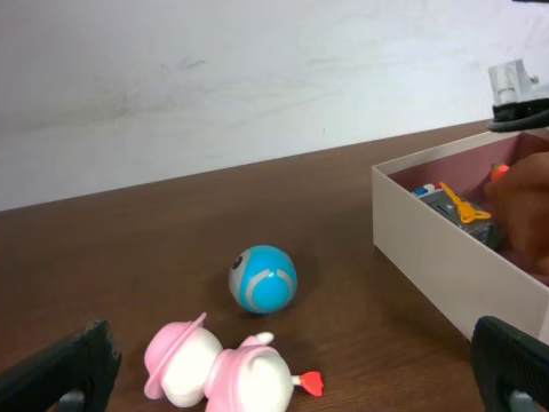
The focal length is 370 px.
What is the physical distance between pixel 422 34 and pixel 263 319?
497 mm

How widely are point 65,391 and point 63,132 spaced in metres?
0.594

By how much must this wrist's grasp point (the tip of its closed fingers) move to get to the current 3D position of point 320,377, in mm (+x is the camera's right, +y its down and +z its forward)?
(29, 92, 176)

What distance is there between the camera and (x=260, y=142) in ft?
2.043

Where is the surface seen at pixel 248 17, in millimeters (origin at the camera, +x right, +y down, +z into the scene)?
(-36, -267, 529)

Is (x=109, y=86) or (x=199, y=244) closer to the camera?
(x=199, y=244)

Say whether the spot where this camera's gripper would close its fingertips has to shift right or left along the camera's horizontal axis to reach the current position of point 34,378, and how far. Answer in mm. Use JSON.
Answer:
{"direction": "left", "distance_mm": 49}

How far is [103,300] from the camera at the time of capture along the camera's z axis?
391 millimetres

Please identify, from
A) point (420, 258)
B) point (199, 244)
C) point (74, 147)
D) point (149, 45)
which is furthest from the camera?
point (74, 147)

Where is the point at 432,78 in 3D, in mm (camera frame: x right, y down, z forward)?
(263, -212, 598)

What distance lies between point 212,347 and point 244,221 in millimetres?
233

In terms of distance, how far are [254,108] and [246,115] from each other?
17 mm

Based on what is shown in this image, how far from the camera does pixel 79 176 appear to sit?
2.031 feet

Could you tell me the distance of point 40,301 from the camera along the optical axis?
40.7cm

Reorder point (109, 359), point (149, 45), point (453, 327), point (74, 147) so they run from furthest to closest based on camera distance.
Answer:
point (74, 147)
point (149, 45)
point (453, 327)
point (109, 359)

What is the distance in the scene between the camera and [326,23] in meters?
0.542

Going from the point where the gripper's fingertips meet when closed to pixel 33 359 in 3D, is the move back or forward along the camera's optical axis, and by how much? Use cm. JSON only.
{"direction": "back", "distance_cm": 2.0}

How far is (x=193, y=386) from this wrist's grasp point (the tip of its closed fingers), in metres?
0.185

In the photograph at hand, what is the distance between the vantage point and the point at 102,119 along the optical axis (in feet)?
1.898

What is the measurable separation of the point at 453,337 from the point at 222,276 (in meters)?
0.225

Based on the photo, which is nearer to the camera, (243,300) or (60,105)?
(243,300)

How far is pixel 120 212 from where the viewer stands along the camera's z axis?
1.831 ft

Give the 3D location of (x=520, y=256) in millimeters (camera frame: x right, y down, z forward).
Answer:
(220, 45, 316)

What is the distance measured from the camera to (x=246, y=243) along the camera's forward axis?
436 mm

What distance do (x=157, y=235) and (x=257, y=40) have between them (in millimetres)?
312

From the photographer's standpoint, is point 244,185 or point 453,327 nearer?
point 453,327

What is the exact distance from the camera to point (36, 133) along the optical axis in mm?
578
